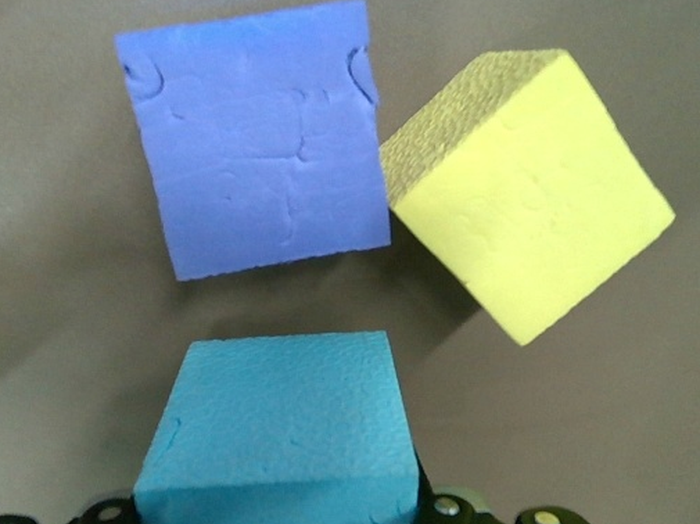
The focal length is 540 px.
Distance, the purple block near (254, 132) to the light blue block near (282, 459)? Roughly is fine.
~8 centimetres
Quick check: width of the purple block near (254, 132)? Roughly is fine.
Close to 6 centimetres.
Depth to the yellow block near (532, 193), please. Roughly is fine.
Roughly 14 centimetres from the viewpoint.
